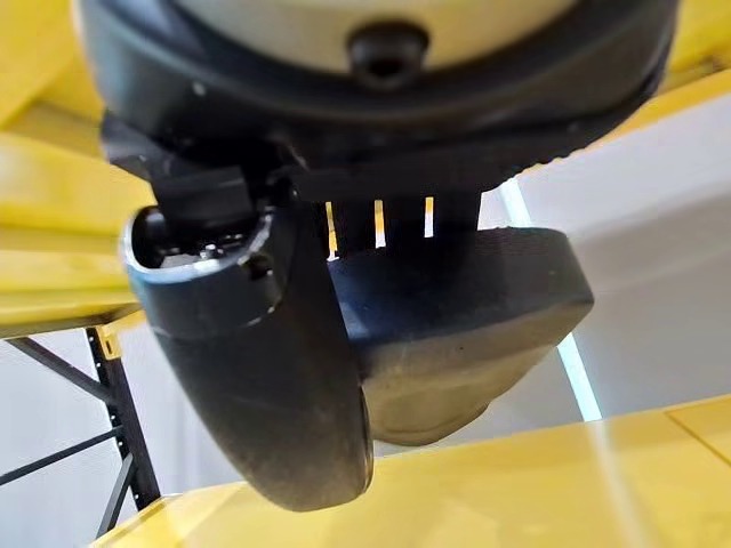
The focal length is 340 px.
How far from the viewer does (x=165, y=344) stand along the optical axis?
0.061m

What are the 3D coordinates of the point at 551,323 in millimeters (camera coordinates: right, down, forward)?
(45, 9, 84)

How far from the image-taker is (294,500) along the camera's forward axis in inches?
3.60

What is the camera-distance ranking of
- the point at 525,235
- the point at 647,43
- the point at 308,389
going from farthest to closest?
1. the point at 525,235
2. the point at 308,389
3. the point at 647,43

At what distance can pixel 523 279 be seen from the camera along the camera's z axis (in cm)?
8.4

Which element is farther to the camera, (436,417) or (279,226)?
(436,417)

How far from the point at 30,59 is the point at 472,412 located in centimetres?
23.3

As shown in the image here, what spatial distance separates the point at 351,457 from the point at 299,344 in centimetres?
3.7

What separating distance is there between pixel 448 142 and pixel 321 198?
2.3 cm

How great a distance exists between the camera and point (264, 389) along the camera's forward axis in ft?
0.219

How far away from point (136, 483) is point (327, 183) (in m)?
0.949

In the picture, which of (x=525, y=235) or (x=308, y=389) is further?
(x=525, y=235)

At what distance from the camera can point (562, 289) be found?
84 mm

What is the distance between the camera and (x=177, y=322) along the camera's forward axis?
0.189ft

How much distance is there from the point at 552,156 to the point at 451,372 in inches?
2.05

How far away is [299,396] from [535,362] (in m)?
0.066

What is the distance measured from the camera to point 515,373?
0.098m

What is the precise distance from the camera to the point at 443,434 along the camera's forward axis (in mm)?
117

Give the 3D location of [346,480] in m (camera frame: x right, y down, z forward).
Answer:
(-0.005, 0.050, 0.089)

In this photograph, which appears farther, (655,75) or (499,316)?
(499,316)

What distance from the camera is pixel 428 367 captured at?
0.269ft

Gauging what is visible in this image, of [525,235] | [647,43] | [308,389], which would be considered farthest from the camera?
[525,235]

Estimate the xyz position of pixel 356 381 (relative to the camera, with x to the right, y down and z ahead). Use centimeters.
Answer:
(-0.2, 2.2, 7.8)
